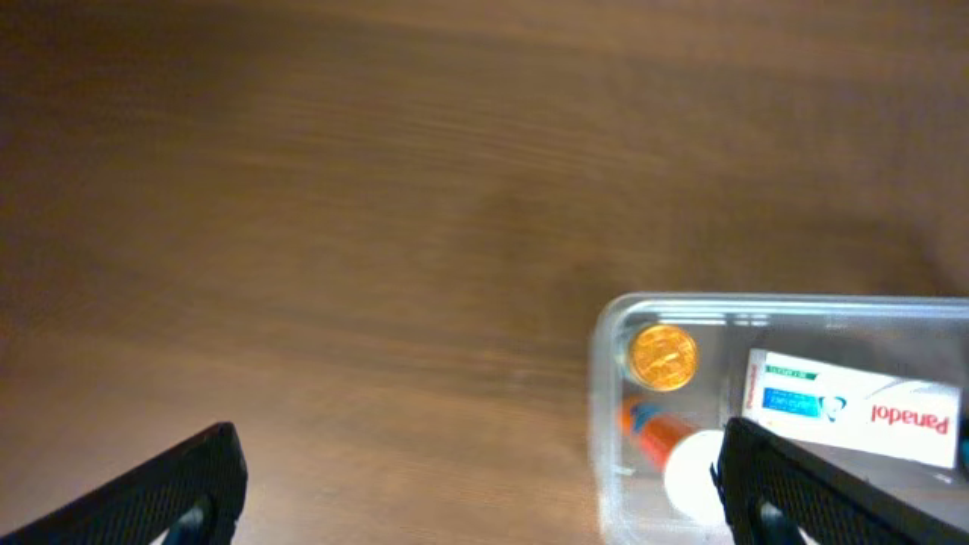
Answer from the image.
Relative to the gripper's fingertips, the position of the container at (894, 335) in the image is higher.
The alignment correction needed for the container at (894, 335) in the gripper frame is 29.3 cm right and 12.1 cm down.
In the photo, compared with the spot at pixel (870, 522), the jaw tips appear higher.
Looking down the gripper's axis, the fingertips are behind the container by 22.4 cm.
